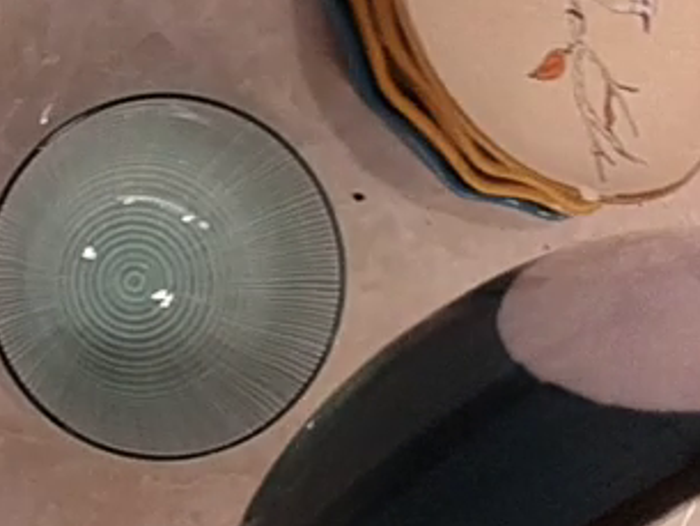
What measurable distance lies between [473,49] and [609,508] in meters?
0.244

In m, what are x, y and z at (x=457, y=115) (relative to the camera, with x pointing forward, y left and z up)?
(0.269, -0.037, 0.049)

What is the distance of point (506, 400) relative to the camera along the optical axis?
0.239ft

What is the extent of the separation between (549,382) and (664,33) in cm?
31.0

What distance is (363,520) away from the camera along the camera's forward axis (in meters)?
0.071

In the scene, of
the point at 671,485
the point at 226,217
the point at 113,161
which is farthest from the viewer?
the point at 226,217

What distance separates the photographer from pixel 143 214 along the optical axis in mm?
255

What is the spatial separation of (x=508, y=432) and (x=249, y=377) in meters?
0.194

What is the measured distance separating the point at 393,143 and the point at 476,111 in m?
0.067

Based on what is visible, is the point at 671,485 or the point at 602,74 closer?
the point at 671,485

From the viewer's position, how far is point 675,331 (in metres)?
0.073

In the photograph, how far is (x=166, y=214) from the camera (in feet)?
0.848

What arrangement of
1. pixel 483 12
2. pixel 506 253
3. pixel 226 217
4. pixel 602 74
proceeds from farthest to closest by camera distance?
pixel 506 253, pixel 602 74, pixel 483 12, pixel 226 217

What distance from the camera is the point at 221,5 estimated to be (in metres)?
0.307

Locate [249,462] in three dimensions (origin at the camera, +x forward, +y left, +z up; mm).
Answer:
(308, 38, -78)

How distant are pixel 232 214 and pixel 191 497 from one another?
11.4cm

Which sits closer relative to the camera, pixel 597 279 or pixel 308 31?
pixel 597 279

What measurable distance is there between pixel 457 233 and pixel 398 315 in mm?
45

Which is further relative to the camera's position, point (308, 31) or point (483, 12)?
point (308, 31)

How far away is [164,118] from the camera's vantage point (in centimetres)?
24.0

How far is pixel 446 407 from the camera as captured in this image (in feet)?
0.251

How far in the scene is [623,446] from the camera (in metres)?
0.063

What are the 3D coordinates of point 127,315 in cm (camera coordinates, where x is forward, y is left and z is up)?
(25.4, 7.1, -1.7)
